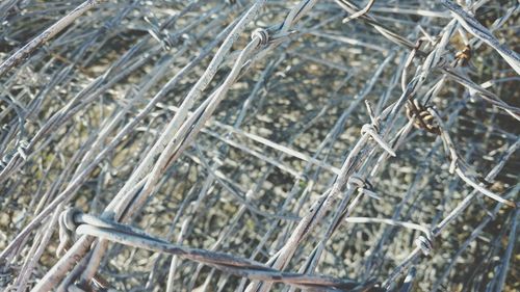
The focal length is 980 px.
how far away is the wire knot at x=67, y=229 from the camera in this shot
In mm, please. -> 361
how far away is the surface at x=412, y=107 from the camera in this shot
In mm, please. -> 450
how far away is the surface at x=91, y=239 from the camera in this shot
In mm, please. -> 353
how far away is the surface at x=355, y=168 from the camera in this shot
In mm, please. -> 411
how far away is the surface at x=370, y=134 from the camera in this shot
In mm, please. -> 412
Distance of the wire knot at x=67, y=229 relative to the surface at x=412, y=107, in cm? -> 17.4
